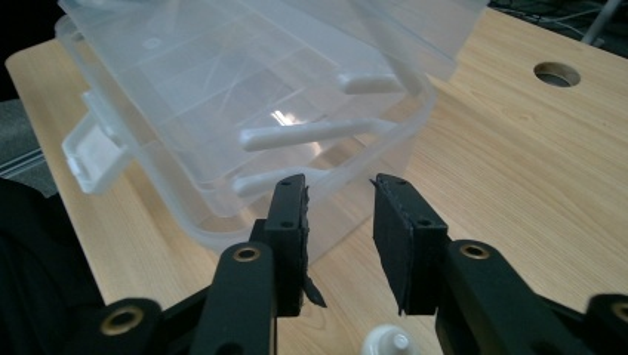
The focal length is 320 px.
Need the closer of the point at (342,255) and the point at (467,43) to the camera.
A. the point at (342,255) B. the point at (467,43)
A
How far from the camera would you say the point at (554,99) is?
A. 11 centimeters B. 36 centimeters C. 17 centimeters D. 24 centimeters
B
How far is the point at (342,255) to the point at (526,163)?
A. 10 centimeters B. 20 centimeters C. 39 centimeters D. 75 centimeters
B
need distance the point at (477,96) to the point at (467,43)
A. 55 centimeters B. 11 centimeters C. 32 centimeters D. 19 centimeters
B
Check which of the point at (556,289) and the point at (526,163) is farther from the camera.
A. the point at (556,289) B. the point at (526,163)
B
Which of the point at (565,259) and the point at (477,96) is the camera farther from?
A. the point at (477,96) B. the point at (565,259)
A
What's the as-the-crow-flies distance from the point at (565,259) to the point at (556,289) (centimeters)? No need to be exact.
3 centimeters.
